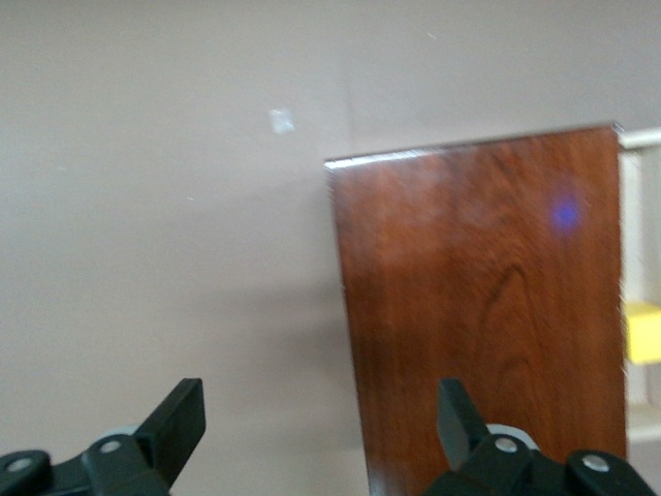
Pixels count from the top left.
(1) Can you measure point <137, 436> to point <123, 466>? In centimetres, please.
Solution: ~1.9 centimeters
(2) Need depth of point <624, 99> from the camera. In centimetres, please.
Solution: ~53.3 centimeters
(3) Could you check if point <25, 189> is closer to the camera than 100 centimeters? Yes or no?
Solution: yes
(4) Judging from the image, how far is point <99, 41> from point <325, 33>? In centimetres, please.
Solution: ~30.0 centimeters
